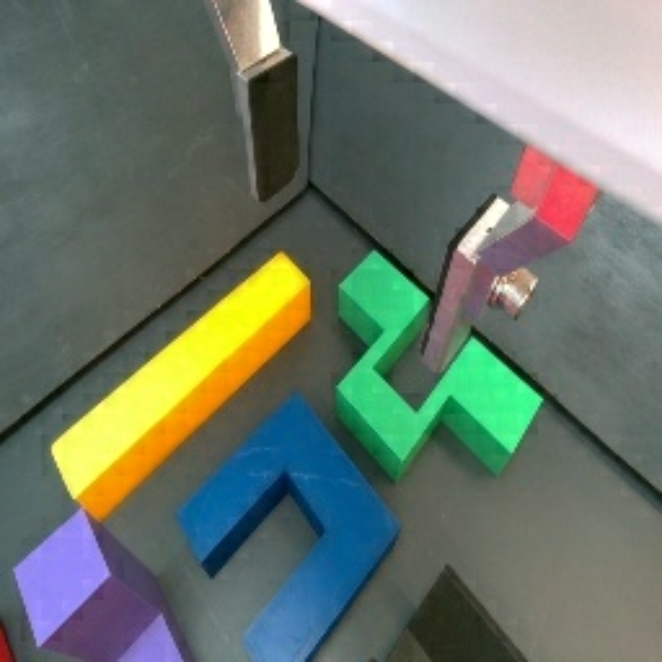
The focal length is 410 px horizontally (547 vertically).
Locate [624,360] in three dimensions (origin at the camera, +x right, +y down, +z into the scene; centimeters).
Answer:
(21.3, 1.4, 28.3)

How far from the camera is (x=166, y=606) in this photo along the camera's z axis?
24.4 centimetres

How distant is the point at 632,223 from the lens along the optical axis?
0.254m

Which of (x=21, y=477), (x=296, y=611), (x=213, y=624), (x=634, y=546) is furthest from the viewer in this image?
(x=21, y=477)

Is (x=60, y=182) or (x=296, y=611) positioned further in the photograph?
(x=60, y=182)

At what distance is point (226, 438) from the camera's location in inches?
12.07

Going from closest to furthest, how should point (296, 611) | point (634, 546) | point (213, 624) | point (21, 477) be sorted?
1. point (296, 611)
2. point (213, 624)
3. point (634, 546)
4. point (21, 477)

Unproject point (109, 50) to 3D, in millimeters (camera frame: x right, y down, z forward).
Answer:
(-172, -172, 324)

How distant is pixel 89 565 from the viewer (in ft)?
0.560

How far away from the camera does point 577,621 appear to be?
0.820 feet

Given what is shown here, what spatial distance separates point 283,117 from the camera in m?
0.130

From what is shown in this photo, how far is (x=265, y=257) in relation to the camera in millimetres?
394

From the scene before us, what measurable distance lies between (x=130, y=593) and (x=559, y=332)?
31.1cm

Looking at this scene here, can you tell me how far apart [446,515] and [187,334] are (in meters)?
0.211

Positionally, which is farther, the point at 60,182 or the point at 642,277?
the point at 60,182

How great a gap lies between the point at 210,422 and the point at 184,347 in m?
0.049

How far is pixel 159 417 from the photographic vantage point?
0.273m

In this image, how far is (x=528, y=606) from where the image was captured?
0.833ft

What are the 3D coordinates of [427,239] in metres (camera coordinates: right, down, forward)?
(0.093, -0.063, 0.361)

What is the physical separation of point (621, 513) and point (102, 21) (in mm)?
479

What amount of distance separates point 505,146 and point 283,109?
0.216 metres

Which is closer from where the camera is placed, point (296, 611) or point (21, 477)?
point (296, 611)

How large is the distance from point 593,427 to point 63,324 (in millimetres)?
411
